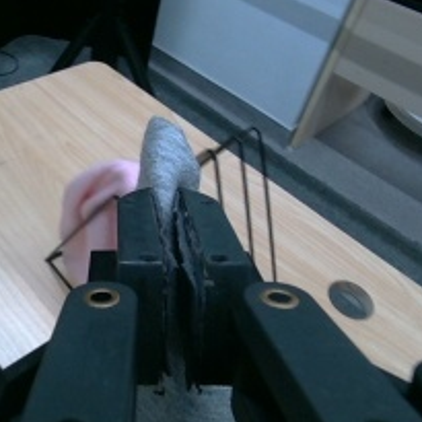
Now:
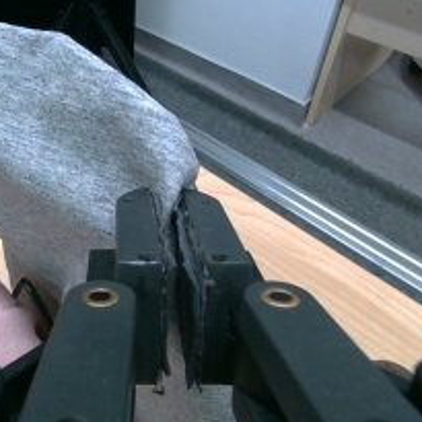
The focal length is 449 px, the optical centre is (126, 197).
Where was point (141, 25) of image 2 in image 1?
[156, 44]
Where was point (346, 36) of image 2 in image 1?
[333, 75]
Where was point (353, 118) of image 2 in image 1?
[330, 147]
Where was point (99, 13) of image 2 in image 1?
[122, 26]
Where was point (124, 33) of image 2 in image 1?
[142, 49]
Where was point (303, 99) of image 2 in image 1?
[290, 125]
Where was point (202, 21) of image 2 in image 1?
[210, 46]
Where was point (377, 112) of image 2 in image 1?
[351, 145]
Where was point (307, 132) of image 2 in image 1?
[290, 154]
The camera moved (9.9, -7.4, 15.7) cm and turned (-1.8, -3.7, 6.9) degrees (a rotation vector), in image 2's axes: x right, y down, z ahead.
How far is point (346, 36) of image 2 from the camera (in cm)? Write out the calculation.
Match in image 1: (333, 75)
Lens distortion: small
Without the rotation = (333, 75) rotated by (1.8, 3.7, -6.9) degrees = (354, 29)
Shift in x = 354 - 346 = 8 px, too small to triangulate
Depth by eye ≈ 124.3 cm
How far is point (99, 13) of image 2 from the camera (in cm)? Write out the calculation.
Match in image 1: (122, 26)
Lens distortion: small
Without the rotation = (122, 26) rotated by (1.8, 3.7, -6.9) degrees = (129, 10)
Shift in x = 129 - 99 = 30 px
Pixels from centre = 129 - 126 = 3 px
Depth = (focal length × move right - pixels from centre × move ahead) / shift = (449 × 9.9 - 3 × 15.7) / 30 = (4445.1 - 47.1) / 30 = 4398 / 30 = 146.6 cm
